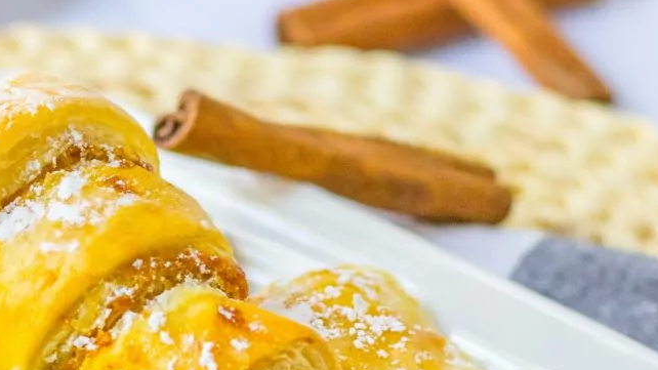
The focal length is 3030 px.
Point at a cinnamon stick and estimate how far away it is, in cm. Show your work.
Position in the image: (338, 164)
Edges: (161, 118), (508, 206)
Apparent size = sqrt((508 - 161)^2 + (206 - 118)^2) = 358 px
Real size ≈ 7.2 cm
Depth = focal length * real size / apparent size = 3030 * 7.2 / 358 = 60.9 cm
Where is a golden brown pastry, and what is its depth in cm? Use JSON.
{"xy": [13, 257], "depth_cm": 49.9}
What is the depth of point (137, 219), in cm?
49.9
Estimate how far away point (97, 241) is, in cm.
49.5
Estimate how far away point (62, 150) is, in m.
0.510
